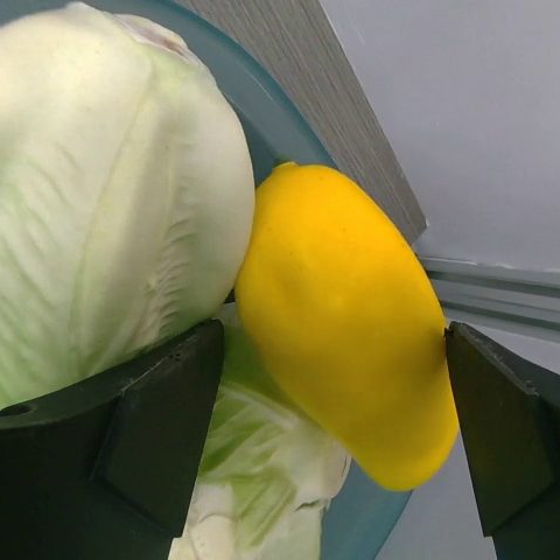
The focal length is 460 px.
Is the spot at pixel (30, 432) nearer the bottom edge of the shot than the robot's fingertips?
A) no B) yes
B) yes
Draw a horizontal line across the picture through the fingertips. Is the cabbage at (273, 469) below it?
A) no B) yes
B) yes
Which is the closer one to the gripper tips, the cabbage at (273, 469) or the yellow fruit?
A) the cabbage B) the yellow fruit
B) the yellow fruit
